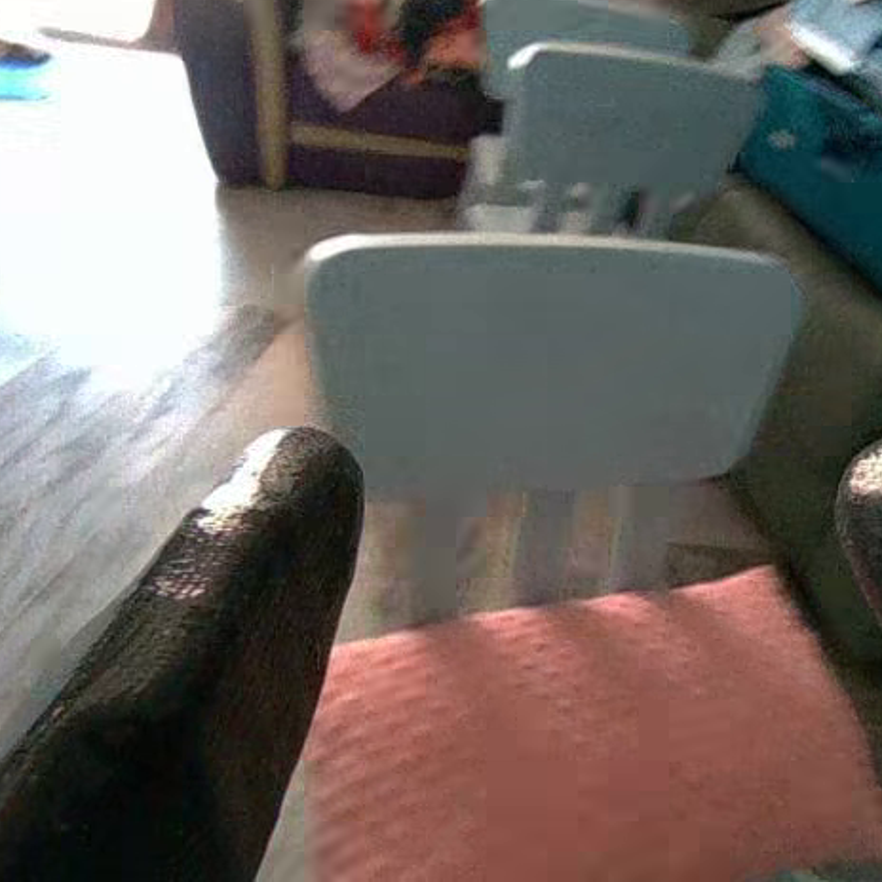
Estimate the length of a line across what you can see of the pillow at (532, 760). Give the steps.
Actual size ≈ 42.5 cm
Endpoints: (308, 799), (855, 705)
Size in pixels = √((855 - 308)² + (799 - 705)²) = 555 px
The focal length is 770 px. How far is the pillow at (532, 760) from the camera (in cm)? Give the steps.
Distance = focal length × actual size / size in pixels = 770 × 42.5 / 555 = 59.0 cm
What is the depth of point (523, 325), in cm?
52.8
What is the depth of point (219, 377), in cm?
135.7
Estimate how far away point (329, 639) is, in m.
0.095
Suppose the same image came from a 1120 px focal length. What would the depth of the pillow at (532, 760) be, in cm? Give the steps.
Distance = focal length × actual size / size in pixels = 1120 × 42.5 / 555 = 85.8 cm
